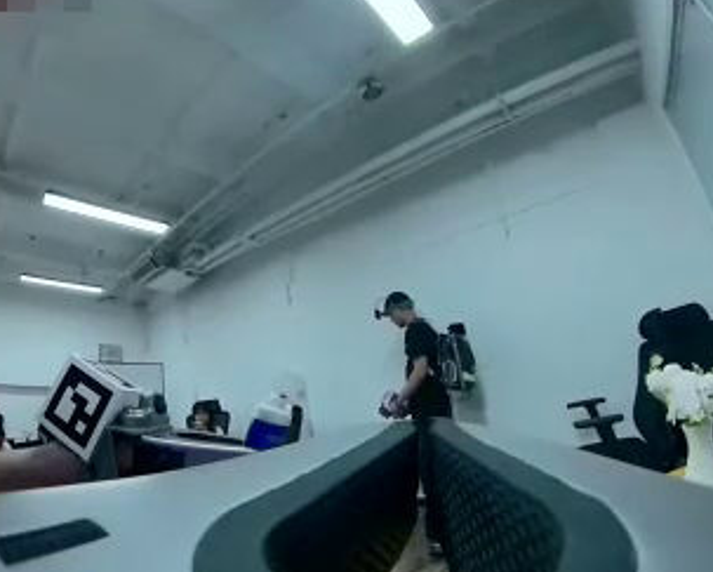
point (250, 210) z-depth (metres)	4.3
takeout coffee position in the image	Not in this picture
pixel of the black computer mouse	Not found
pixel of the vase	(700, 439)
